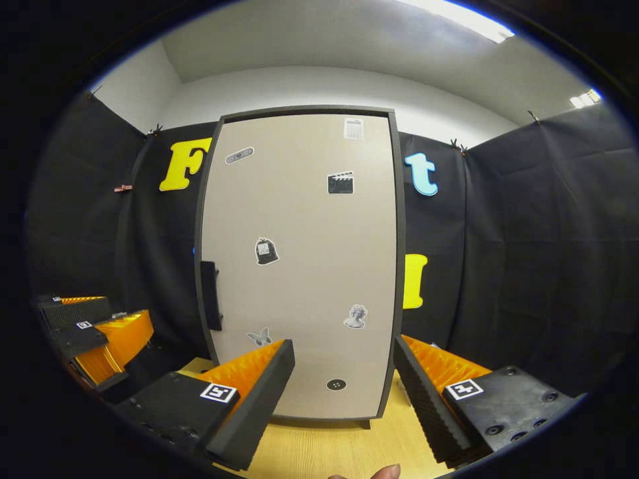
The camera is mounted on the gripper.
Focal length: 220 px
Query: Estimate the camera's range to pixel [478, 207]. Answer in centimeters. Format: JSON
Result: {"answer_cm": 97}
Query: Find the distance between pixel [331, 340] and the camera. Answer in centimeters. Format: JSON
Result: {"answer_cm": 34}
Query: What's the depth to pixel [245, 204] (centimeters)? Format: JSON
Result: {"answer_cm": 36}
